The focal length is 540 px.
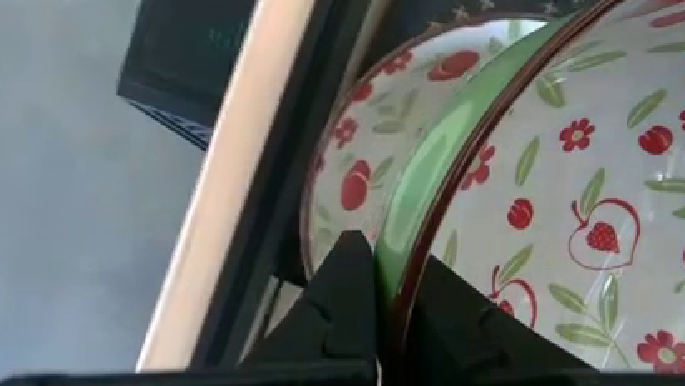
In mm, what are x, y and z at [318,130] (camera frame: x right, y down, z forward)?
(-10, -25, 215)

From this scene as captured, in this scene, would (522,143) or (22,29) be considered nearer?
(522,143)

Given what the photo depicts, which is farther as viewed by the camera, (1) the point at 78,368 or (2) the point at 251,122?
(1) the point at 78,368

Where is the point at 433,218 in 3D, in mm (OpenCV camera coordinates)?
(14, 4, 81)

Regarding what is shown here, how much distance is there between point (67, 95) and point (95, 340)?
513mm

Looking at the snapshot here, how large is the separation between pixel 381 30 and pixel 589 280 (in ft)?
0.404

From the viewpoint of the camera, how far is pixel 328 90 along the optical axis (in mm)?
211

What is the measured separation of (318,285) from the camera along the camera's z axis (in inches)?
3.24

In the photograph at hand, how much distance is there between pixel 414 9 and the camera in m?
0.214

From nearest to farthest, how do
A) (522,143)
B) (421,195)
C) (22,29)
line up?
1. (421,195)
2. (522,143)
3. (22,29)

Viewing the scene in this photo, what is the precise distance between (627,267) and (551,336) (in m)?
0.028

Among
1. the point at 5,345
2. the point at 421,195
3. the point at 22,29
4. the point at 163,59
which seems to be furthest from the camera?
the point at 5,345

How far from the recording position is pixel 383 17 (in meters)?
0.214

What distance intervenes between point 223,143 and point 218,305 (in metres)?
0.068

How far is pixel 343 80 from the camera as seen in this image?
21.5 centimetres

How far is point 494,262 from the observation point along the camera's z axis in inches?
5.54

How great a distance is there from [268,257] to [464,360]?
0.170 m

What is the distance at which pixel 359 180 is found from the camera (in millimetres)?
176

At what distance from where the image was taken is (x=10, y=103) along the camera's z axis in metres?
1.052

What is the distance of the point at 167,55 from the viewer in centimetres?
54.6

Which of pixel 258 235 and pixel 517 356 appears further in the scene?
pixel 258 235

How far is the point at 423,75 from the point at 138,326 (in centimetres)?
111.6

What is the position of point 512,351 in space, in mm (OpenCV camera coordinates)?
(20, 18, 64)
